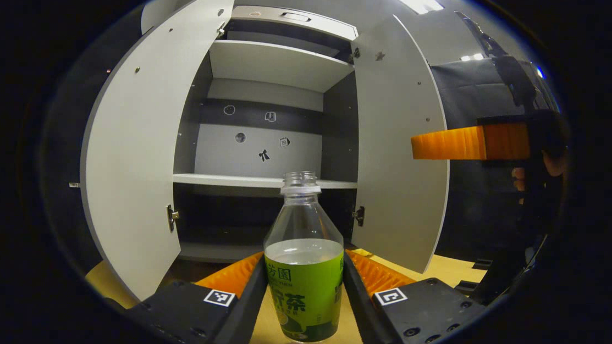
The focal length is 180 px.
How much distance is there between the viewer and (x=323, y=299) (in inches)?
3.68

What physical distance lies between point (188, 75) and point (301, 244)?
0.420 metres

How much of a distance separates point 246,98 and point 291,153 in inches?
12.11

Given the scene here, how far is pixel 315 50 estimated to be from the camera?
0.580 metres

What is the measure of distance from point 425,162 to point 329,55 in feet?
2.163

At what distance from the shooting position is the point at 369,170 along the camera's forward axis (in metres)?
0.427

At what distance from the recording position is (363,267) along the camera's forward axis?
10.4 centimetres

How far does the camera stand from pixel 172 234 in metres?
0.276

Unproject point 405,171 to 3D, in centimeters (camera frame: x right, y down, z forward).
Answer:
(20.5, -0.1, 32.2)

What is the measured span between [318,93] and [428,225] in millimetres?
711

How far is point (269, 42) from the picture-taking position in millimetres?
516

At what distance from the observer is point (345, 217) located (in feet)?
1.714

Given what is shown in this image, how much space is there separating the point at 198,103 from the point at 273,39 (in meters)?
0.413

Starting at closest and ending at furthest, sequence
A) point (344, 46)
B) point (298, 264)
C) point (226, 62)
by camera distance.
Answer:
1. point (298, 264)
2. point (226, 62)
3. point (344, 46)

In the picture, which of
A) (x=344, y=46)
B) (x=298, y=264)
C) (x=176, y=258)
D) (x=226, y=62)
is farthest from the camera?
(x=344, y=46)

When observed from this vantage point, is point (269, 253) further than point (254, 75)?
No

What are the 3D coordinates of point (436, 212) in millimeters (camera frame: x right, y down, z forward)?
(235, 83, 244)

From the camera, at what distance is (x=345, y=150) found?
555 mm

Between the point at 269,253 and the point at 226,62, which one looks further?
the point at 226,62

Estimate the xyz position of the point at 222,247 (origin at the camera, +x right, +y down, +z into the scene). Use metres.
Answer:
(-0.220, 0.226, 0.389)

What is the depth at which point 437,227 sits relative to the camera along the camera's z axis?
0.777 ft

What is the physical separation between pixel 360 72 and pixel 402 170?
373 millimetres

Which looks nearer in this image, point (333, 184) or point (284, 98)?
point (333, 184)
